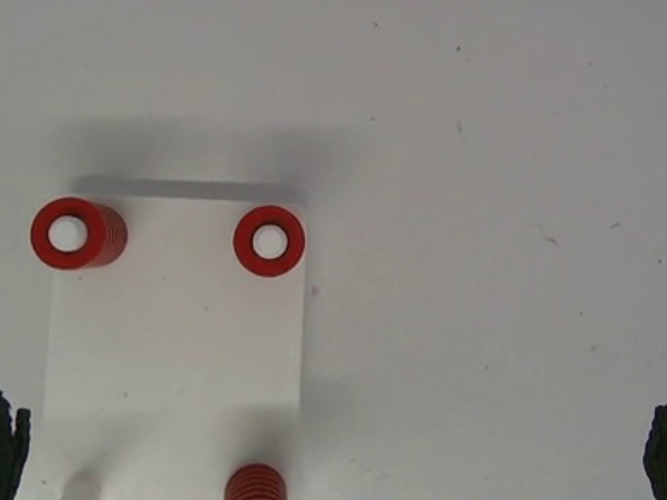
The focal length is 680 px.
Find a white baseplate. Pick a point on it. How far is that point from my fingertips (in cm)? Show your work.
Where the fingertips would meet: pixel (328, 422), depth ≈ 9.6 cm
White baseplate: pixel (174, 343), depth ≈ 32.3 cm
Ahead = object depth - fingertip depth = 32.3 - 9.6 = 22.7 cm
Right of the fingertips ≈ -7.2 cm
Down from the fingertips ≈ 4.0 cm
Straight-line distance = √(ahead² + right² + down²) = √(22.7² + (-7.2)² + 4.0²) = 24.1 cm
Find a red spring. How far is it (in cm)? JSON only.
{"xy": [255, 499], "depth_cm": 28.1}
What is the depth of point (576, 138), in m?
0.374
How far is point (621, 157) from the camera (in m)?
0.376
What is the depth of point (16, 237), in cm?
33.1
